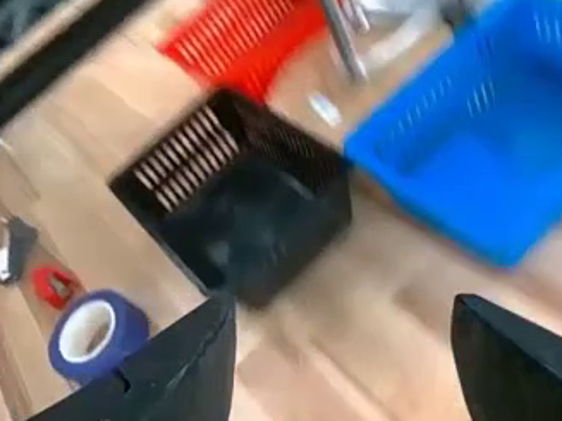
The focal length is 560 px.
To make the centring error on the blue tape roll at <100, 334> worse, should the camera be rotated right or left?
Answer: right
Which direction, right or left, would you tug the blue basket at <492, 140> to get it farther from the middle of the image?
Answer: right
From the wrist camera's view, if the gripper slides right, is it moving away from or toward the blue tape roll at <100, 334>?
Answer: away from
